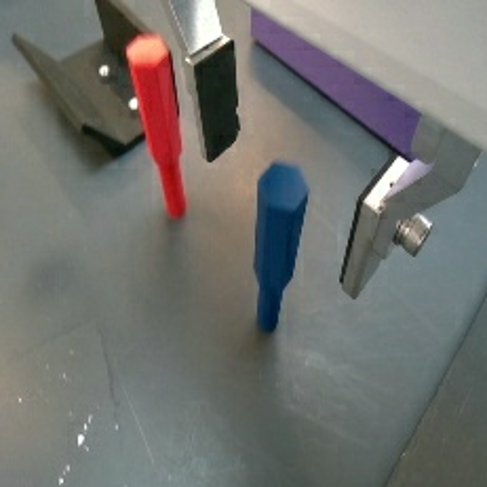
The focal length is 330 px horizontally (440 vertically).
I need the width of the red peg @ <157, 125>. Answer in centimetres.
about 2.2 cm
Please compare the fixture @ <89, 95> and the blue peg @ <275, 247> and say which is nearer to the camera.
the blue peg
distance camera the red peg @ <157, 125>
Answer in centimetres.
about 19.8 cm
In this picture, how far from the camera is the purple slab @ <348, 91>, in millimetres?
about 309 mm
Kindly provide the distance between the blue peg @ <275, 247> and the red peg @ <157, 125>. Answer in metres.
about 0.100 m
